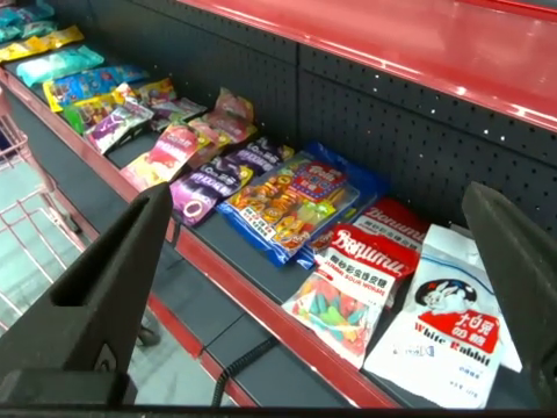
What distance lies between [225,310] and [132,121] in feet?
1.659

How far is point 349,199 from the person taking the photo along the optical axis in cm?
62.4

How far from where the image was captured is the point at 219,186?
687mm

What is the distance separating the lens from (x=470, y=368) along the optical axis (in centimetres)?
43.0

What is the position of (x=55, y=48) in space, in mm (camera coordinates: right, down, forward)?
(-688, -496, 1185)

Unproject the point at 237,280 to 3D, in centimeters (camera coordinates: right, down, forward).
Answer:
(-6.1, 10.7, 57.0)

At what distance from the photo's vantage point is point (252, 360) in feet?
2.903

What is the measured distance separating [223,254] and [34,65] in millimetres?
859

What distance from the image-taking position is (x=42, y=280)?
119.5 centimetres

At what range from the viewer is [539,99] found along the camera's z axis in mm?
147

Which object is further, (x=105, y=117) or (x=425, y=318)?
(x=105, y=117)

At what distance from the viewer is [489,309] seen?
0.458 metres

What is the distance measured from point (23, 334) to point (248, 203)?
0.556 metres

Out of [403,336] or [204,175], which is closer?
[403,336]

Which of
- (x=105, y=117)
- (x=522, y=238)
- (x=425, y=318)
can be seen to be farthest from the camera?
(x=105, y=117)

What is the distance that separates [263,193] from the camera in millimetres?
639

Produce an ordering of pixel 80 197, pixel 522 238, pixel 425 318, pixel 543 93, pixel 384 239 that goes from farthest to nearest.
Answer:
1. pixel 80 197
2. pixel 384 239
3. pixel 425 318
4. pixel 543 93
5. pixel 522 238

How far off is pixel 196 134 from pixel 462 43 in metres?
0.654

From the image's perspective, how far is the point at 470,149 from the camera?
0.526 m

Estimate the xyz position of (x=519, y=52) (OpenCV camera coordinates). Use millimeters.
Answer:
(95, -62, 147)

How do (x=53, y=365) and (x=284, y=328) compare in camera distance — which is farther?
(x=284, y=328)

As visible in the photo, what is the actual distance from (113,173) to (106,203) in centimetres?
58.9

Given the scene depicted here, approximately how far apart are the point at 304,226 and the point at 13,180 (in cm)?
163.0
